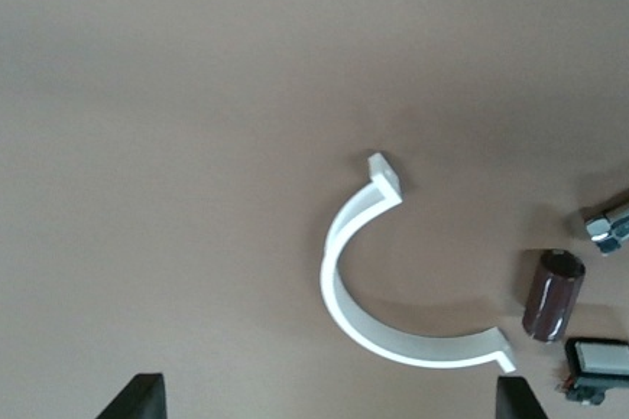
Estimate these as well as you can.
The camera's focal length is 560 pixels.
If a laser dot intended for the white curved bracket at <363, 325> fell on the small black switch at <602, 363>, would the dot be off to the right or left of where it should be? Answer: right
Scanning the image from left to right, is the white curved bracket at <363, 325> passed before the brown cylinder at <550, 292>? Answer: yes
